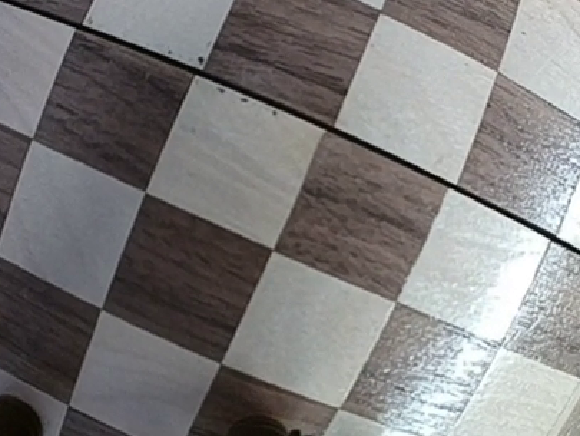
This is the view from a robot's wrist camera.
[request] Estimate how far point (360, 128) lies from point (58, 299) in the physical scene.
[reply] Roughly 80 millimetres
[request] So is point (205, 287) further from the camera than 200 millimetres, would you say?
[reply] No
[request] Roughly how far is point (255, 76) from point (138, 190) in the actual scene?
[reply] Roughly 36 millimetres
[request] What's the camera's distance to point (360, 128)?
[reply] Roughly 104 millimetres
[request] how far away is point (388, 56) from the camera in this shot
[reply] Roughly 103 millimetres
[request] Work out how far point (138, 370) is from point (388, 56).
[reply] Roughly 92 millimetres
